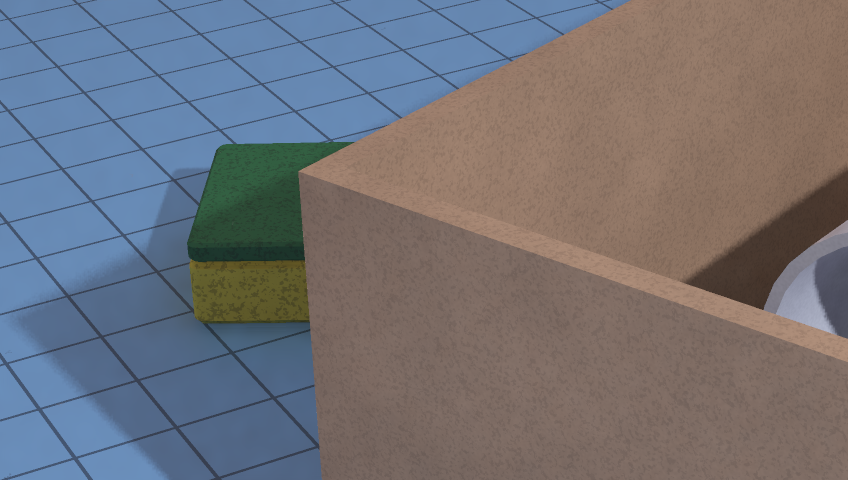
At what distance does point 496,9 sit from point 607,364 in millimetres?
451

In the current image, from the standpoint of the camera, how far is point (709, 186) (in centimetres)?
55.9

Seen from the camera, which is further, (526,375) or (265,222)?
(265,222)

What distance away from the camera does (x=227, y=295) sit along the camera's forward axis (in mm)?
629

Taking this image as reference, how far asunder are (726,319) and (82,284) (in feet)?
1.040

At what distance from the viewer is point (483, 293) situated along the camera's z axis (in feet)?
1.386

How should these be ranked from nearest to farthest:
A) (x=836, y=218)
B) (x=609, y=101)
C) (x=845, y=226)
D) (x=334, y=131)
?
(x=845, y=226) → (x=609, y=101) → (x=836, y=218) → (x=334, y=131)

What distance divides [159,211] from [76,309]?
0.213 feet

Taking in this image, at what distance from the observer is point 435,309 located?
433mm

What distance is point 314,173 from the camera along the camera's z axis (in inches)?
17.47

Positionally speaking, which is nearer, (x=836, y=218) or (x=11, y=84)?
(x=836, y=218)

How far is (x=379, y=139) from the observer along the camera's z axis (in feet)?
1.499

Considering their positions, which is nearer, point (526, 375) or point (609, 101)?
point (526, 375)

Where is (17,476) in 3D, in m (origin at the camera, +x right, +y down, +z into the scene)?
(-0.105, 0.061, 0.569)

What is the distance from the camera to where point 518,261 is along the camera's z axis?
413 mm

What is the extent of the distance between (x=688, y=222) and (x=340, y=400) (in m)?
0.130

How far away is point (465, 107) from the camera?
47.1cm

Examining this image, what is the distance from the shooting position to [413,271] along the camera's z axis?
0.433m

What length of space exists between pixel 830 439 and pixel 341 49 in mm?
460

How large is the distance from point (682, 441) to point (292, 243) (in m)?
0.237

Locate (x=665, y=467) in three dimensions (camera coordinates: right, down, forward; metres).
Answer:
(0.045, 0.042, 0.408)

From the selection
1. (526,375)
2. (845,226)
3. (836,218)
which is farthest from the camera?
(836,218)

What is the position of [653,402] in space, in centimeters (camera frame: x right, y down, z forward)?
(4.2, 3.0, 40.4)
